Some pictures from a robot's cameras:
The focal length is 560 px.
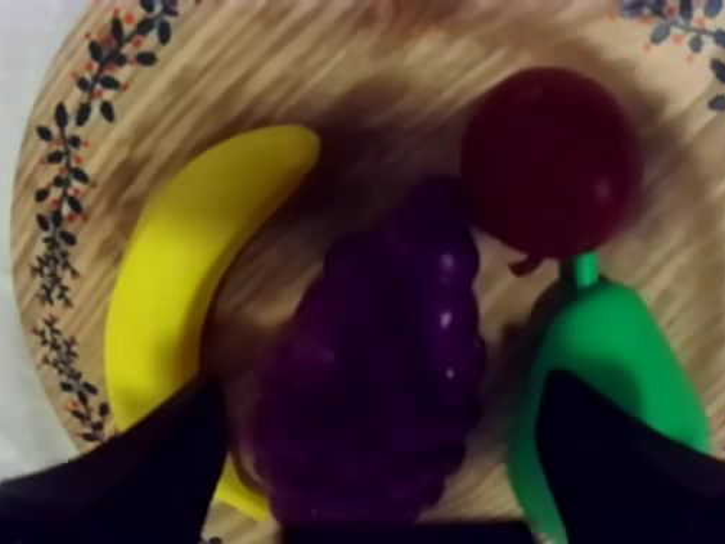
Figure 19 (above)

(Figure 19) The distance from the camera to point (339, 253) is 159 millimeters.
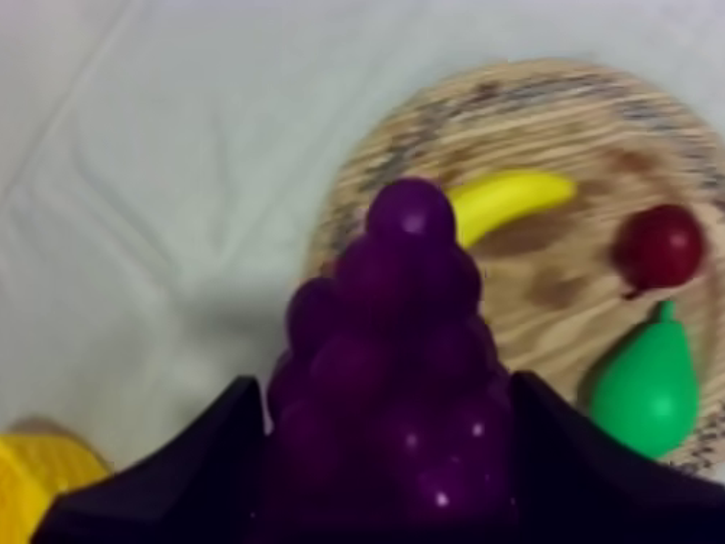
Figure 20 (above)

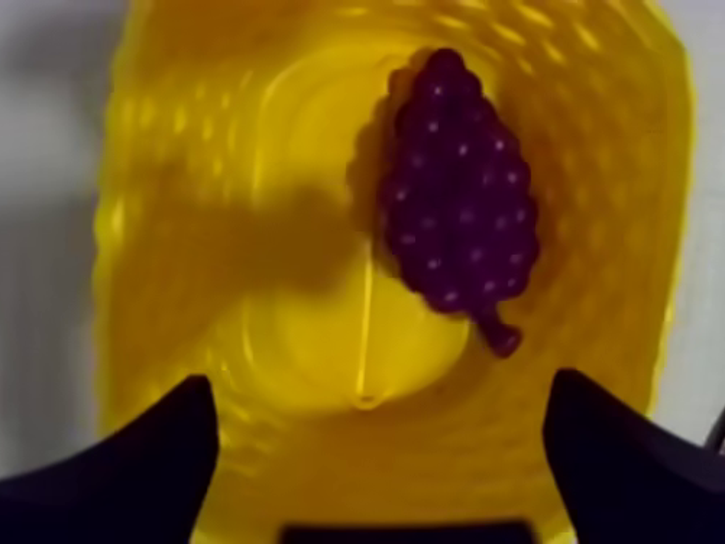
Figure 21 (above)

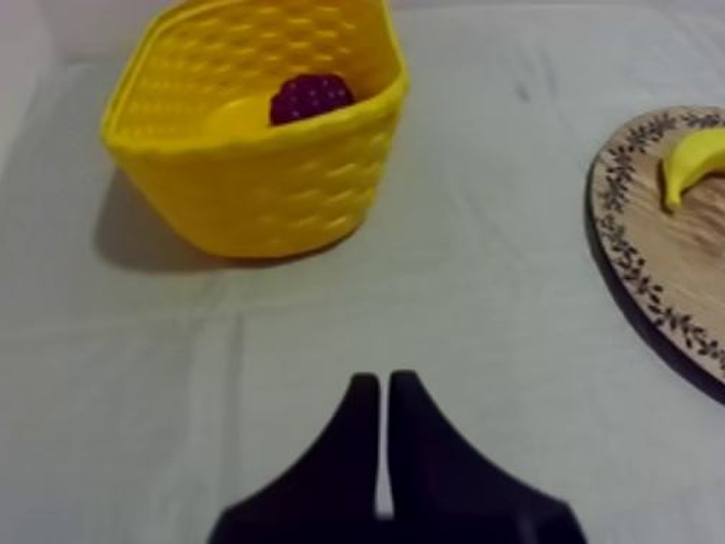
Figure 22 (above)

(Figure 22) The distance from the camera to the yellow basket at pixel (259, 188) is 316 millimeters.
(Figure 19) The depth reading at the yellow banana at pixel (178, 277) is 162 millimeters.
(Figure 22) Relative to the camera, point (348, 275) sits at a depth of 369 millimeters.
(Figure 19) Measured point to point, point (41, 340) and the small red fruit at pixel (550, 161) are 210 millimeters apart.
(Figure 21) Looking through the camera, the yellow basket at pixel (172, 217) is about 216 millimeters away.
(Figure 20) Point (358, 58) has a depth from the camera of 367 millimeters.
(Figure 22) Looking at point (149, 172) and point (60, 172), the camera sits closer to point (149, 172).
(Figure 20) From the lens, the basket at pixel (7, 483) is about 400 millimeters away.
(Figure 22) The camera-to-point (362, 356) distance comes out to 330 millimeters.
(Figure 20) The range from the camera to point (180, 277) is 392 millimeters.
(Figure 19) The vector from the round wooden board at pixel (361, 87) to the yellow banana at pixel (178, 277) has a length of 81 millimeters.
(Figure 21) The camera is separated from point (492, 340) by 253 millimeters.
